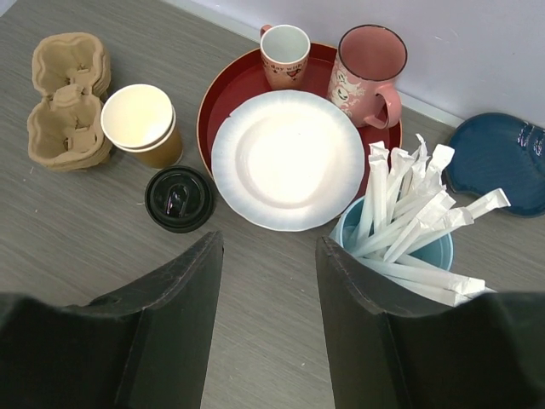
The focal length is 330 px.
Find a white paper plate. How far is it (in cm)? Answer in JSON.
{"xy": [288, 157], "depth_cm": 48.7}
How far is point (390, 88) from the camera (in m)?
0.41
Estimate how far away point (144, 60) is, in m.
0.56
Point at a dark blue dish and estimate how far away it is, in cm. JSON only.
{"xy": [500, 148], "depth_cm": 48.9}
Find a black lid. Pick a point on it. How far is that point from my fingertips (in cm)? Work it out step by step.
Where the fingertips would meet: pixel (267, 244), depth ≈ 14.9 cm
Black lid: pixel (179, 192), depth ≈ 44.2 cm
Forward = object depth - fingertip depth = 44.2 - 14.9 = 29.3 cm
Right of the fingertips ≈ -12.2 cm
Down from the fingertips ≈ -3.4 cm
Distance = √(forward² + right² + down²) = √(29.3² + (-12.2)² + (-3.4)²) = 31.9 cm
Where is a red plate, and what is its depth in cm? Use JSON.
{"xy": [243, 81], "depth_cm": 54.0}
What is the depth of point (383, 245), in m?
0.33
